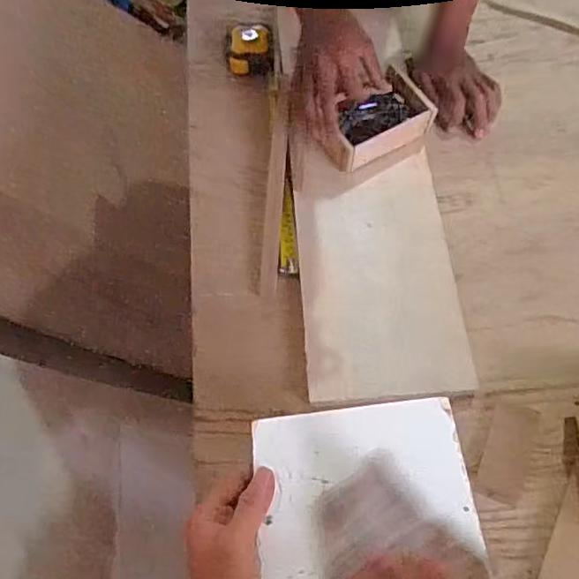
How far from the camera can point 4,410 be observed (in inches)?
38.62

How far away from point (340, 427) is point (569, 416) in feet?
1.154

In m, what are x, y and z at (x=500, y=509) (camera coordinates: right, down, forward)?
(0.221, 0.230, 0.622)

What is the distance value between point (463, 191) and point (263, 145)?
0.935 feet

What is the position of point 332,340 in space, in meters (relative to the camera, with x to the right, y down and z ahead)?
(0.051, 0.060, 0.704)

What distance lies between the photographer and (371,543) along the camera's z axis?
40.2 cm

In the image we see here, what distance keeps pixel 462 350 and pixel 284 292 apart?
22.6cm

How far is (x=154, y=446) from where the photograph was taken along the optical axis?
1209 millimetres

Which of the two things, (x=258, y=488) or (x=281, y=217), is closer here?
(x=258, y=488)

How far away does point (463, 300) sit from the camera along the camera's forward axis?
73.6cm

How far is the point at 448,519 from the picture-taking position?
404mm

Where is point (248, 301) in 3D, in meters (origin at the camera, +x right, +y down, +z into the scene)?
(-0.052, 0.015, 0.747)

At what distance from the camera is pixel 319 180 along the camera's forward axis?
81.0 cm

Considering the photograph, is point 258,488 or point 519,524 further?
point 519,524

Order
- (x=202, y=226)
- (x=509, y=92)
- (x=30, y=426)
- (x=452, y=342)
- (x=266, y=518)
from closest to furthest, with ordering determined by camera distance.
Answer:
(x=266, y=518) → (x=452, y=342) → (x=202, y=226) → (x=509, y=92) → (x=30, y=426)

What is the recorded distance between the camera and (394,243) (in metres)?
0.762

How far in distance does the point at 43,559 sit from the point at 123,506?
0.561ft

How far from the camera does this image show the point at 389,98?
2.749 ft

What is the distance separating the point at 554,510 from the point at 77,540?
0.792m

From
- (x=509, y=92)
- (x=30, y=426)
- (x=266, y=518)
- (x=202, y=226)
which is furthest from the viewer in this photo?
(x=30, y=426)

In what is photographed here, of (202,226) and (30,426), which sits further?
(30,426)

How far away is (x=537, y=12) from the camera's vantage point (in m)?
0.990

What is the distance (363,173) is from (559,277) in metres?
0.287
